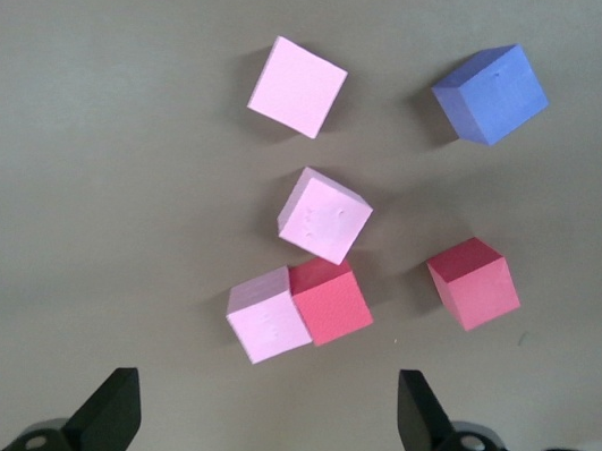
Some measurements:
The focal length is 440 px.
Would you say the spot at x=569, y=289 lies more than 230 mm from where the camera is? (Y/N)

Y

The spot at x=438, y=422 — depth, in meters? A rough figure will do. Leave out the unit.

0.12

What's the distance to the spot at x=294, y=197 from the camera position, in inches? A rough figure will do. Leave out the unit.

16

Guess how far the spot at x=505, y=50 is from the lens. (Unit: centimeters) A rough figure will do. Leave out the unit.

37

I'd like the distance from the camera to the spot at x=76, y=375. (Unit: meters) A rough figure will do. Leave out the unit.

0.49

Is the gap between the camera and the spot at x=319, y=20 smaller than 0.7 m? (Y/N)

Y

